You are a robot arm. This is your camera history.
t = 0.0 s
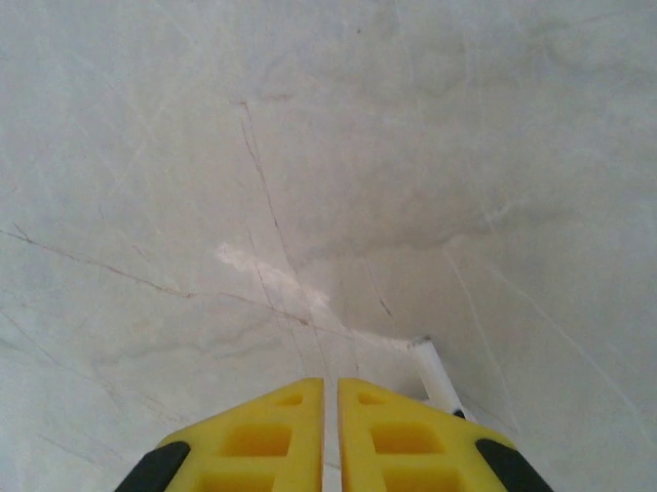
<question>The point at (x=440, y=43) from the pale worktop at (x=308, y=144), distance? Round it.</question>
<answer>~3 cm</answer>
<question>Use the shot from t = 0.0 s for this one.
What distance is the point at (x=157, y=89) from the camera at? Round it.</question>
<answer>~10 cm</answer>
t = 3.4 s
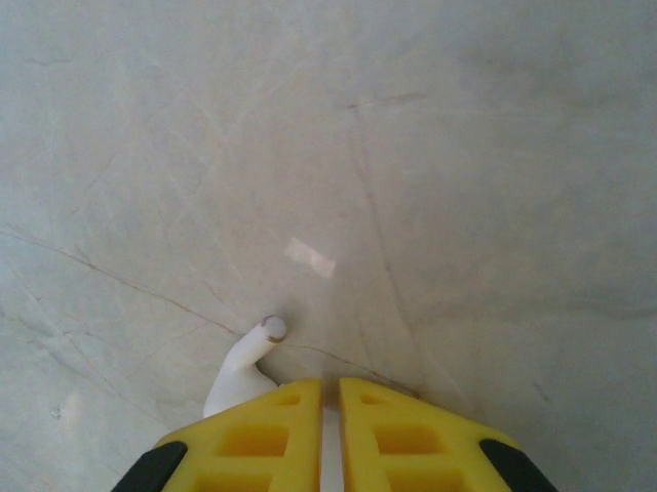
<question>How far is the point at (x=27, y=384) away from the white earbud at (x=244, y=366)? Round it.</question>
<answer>~13 cm</answer>
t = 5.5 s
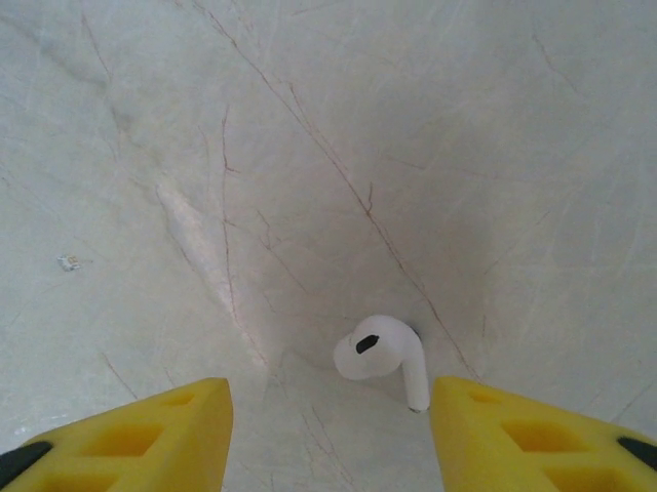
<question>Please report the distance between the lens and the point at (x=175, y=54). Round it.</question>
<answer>~10 cm</answer>
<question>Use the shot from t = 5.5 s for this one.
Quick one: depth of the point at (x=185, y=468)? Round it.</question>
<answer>~7 cm</answer>
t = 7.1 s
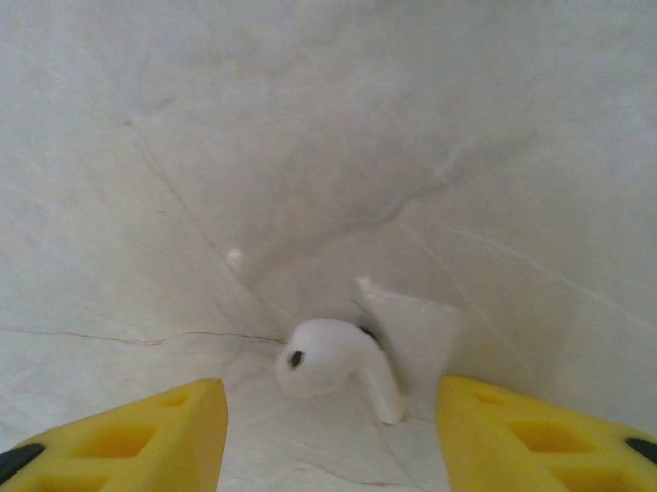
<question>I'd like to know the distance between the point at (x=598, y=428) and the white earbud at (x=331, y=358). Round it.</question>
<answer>~5 cm</answer>
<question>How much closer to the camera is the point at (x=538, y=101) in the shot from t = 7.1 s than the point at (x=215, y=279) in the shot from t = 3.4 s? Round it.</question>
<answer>4 cm</answer>
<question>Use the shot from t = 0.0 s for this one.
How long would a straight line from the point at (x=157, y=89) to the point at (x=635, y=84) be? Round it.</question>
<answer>~10 cm</answer>
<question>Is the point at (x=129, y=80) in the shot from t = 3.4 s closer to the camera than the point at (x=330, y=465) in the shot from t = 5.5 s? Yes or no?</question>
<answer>Yes</answer>
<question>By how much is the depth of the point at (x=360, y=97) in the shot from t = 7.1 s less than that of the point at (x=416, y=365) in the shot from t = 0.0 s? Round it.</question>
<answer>4 cm</answer>
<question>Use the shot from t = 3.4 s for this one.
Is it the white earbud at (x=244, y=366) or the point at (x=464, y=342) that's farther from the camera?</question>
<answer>The white earbud at (x=244, y=366)</answer>
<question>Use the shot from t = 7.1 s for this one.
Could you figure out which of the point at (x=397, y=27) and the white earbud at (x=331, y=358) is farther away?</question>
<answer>The white earbud at (x=331, y=358)</answer>
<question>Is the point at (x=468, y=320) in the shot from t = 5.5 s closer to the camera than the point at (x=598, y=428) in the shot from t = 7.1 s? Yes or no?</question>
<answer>No</answer>
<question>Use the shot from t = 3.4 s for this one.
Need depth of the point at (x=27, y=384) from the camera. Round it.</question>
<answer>~17 cm</answer>
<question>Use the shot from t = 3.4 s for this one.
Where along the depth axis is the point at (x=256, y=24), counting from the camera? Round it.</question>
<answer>~7 cm</answer>
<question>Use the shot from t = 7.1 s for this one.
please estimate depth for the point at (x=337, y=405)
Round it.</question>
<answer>~10 cm</answer>
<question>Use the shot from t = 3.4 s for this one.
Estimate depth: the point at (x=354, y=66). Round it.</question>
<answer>~6 cm</answer>
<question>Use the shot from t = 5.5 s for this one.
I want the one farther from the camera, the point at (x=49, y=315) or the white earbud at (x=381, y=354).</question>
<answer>The point at (x=49, y=315)</answer>
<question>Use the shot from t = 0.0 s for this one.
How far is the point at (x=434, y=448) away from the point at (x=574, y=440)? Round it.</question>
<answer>~6 cm</answer>
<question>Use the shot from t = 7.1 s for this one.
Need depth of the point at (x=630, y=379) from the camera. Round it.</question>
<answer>~8 cm</answer>
